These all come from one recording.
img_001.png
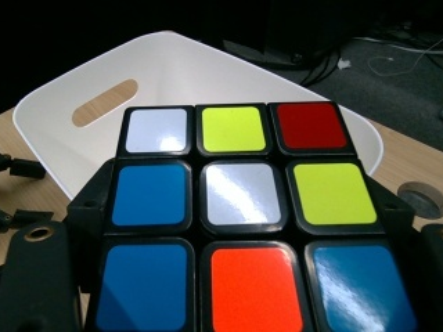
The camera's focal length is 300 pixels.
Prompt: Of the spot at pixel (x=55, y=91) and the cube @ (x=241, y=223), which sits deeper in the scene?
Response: The spot at pixel (x=55, y=91), it's more distant.

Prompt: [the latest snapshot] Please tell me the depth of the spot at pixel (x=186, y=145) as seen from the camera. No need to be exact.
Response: Approximately 8 cm.

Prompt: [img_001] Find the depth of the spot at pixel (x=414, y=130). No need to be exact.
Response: About 130 cm from the camera.

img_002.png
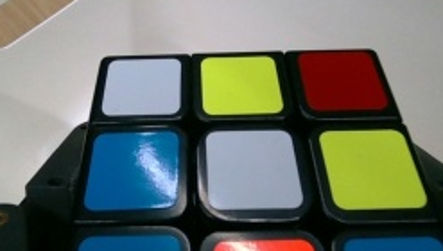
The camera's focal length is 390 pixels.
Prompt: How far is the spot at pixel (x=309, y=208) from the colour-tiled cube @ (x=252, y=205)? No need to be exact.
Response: Roughly 1 cm in a straight line.

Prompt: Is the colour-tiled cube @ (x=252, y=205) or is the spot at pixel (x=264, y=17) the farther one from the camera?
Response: The spot at pixel (x=264, y=17) sits farther back.

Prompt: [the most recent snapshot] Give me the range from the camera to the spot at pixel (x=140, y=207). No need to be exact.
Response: I'd estimate 7 cm.

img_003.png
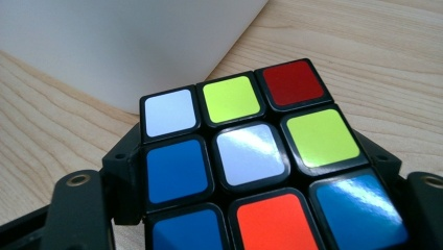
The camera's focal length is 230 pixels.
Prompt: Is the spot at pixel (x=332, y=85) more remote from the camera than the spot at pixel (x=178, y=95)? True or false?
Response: True.

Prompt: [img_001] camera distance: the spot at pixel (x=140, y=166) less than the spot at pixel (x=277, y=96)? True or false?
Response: True.

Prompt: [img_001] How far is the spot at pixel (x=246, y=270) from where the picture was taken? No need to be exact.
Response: 6 cm, roughly.

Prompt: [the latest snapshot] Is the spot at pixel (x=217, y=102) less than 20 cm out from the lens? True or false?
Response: True.

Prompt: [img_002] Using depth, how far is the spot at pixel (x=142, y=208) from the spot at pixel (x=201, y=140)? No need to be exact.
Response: It's about 2 cm.

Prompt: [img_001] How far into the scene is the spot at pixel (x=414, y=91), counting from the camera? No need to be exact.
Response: I'd estimate 146 cm.

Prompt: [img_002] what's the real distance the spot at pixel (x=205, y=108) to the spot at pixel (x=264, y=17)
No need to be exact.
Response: Approximately 17 cm.

